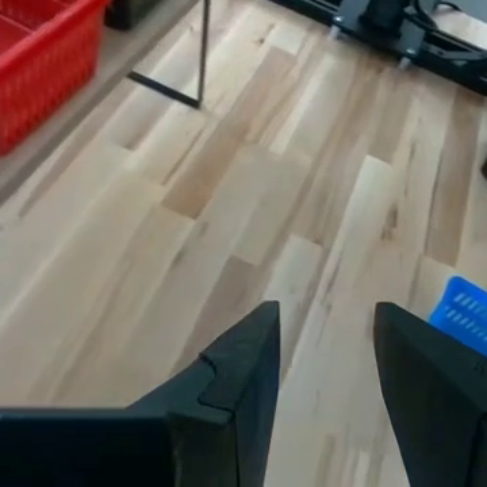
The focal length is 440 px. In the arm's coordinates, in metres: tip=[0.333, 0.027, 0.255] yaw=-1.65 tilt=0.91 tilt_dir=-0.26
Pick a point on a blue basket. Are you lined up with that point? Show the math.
Blue basket: pixel (474, 317)
Where the gripper would land, going straight down: (231, 450)
Offset right in the picture: about 0.213 m
Offset up in the picture: about 0.114 m
Picture right, in the arm's axes = (cos(yaw), sin(yaw)) = (cos(-1.65), sin(-1.65)) = (-0.079, -0.997)
Picture up, in the arm's axes = (-sin(yaw), cos(yaw)) = (0.997, -0.079)
Move = offset right * picture right + offset up * picture up = 0.213 * (-0.079, -0.997) + 0.114 * (0.997, -0.079) = (0.097, -0.221) m
New position = tip + move = (0.333, 0.027) + (0.097, -0.221) = (0.430, -0.194) m
Length of the move = sqrt(0.097^2 + (-0.221)^2) = 0.241 m
Lined up (within 0.02 m)? 0.241 >= 0.02, so no
